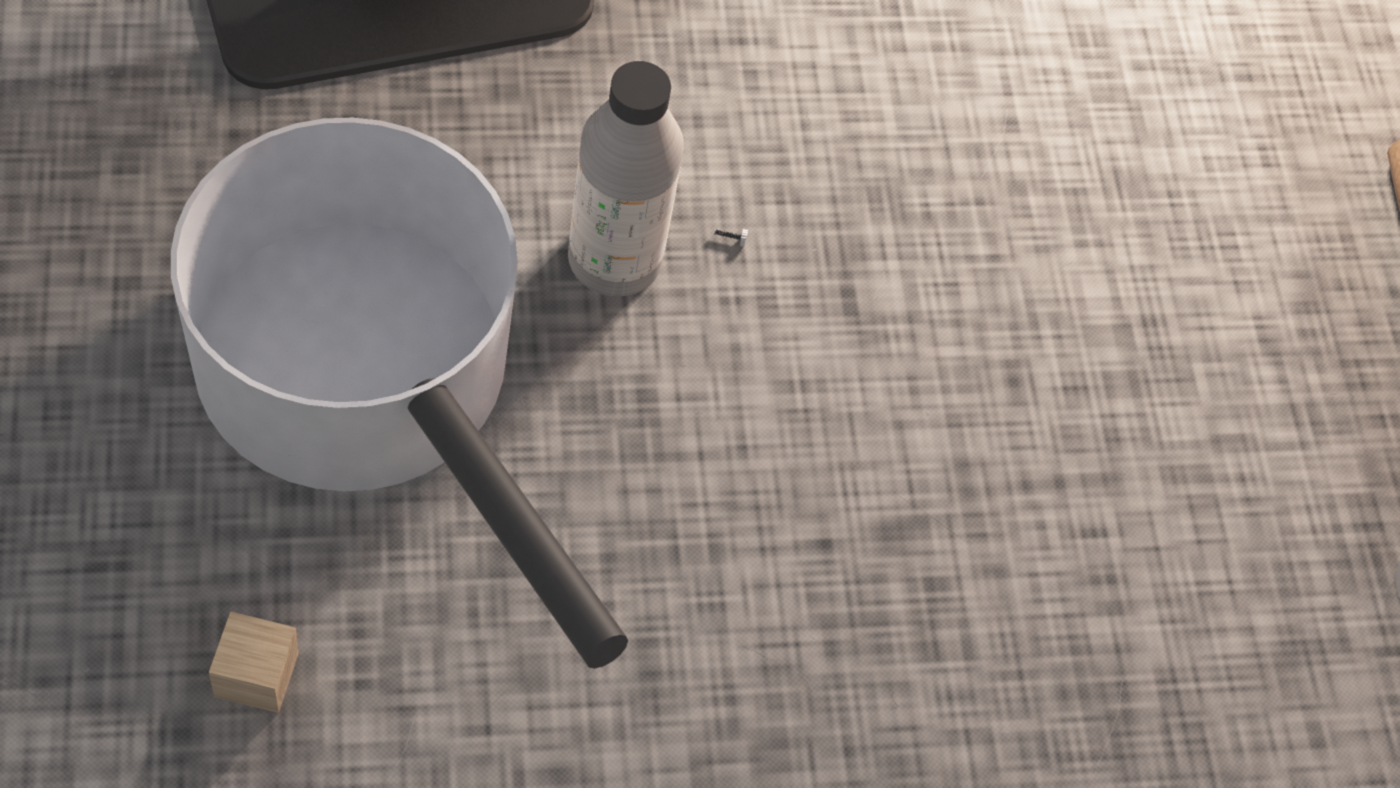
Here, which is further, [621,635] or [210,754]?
[210,754]

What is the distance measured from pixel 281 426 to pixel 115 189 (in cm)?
21.6

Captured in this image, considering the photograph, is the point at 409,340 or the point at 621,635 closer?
the point at 621,635

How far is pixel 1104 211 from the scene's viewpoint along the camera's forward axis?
1.256m

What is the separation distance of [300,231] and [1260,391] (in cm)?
54.0

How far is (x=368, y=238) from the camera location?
46.65 inches

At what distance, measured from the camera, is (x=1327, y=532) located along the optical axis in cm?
117.0

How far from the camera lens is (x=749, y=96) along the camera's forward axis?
1.267 meters

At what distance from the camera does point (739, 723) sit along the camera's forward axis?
107.7 centimetres

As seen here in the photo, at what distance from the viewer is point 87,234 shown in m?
1.170

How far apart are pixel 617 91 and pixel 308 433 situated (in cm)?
22.6

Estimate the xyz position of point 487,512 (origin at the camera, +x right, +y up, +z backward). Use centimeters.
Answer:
(-9.9, -5.5, -100.4)

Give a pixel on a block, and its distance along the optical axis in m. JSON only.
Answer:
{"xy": [254, 662], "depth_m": 1.030}

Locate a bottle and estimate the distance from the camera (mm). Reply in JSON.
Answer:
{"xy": [626, 184], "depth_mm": 1096}

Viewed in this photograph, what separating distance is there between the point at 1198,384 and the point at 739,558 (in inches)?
11.26

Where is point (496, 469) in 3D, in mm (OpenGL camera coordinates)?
(-95, -35, -1013)

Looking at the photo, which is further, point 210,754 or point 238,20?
point 238,20

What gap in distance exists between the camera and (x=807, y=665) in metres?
1.097

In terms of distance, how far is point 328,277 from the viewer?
1170mm
